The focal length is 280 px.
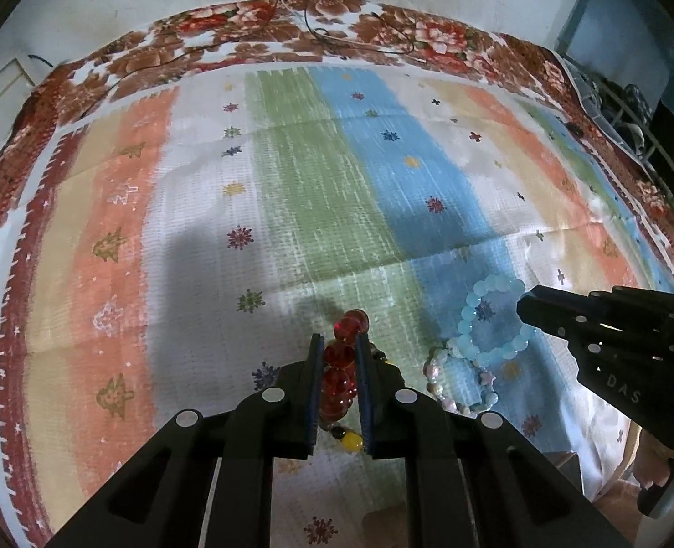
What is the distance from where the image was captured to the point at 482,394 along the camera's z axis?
18.9cm

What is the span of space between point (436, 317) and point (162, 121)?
420 millimetres

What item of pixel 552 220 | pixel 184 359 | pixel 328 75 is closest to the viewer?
pixel 184 359

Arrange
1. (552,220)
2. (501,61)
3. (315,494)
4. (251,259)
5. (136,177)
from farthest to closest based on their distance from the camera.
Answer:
(501,61) → (552,220) → (136,177) → (251,259) → (315,494)

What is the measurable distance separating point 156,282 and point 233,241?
2.97 inches

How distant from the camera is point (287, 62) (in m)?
0.403

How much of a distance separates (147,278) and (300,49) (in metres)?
0.544

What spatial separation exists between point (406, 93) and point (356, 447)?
1.609ft

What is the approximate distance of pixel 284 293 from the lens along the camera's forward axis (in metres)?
0.209

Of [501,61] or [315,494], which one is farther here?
[501,61]

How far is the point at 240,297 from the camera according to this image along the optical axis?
7.98 inches

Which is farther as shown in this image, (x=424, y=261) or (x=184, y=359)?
(x=424, y=261)

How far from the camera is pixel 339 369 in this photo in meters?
0.124

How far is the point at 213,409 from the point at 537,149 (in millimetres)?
610

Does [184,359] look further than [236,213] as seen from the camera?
No

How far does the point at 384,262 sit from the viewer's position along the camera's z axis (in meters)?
0.232

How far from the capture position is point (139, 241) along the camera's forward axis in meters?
0.210

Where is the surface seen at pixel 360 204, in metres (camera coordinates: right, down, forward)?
(0.022, -0.066, 0.259)

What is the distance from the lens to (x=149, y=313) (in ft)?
0.604

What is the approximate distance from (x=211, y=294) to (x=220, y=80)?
381 millimetres

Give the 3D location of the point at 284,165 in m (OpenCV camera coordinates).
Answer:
(-0.054, -0.113, 0.272)

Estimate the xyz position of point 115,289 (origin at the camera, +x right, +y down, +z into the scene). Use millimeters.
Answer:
(-192, 13, 187)

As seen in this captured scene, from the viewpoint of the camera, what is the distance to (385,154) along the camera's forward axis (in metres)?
0.298
